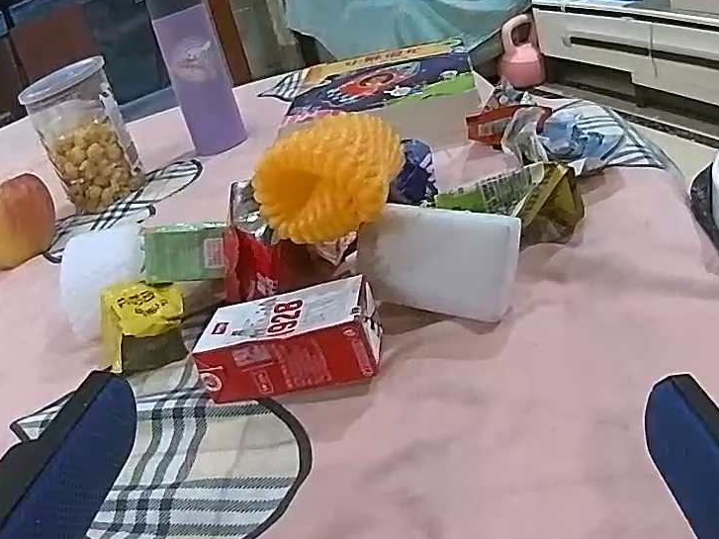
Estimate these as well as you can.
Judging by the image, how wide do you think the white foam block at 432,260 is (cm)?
That'd be about 5 cm.
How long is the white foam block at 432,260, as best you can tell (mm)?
That's around 80 mm.
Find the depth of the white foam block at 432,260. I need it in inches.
12 in, roughly.
